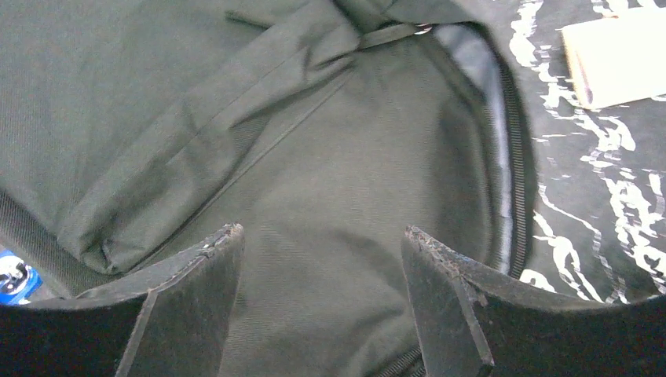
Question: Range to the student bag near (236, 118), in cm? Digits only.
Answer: 21.3

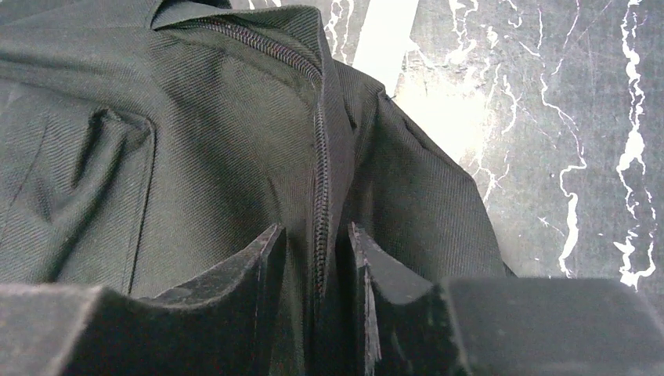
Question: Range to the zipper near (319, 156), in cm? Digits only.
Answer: 13.6

